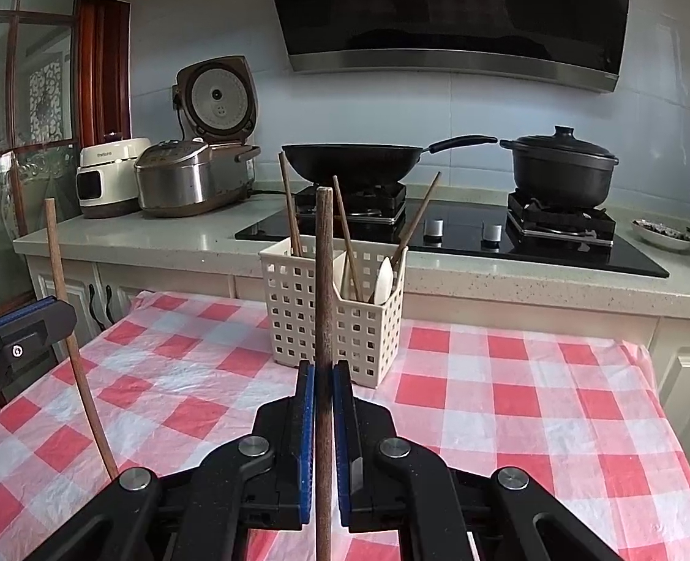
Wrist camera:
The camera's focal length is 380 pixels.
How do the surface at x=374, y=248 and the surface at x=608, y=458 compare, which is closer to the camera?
the surface at x=608, y=458

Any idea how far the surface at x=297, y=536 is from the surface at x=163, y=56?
approximately 1463 mm

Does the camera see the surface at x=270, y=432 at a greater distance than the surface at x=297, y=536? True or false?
false

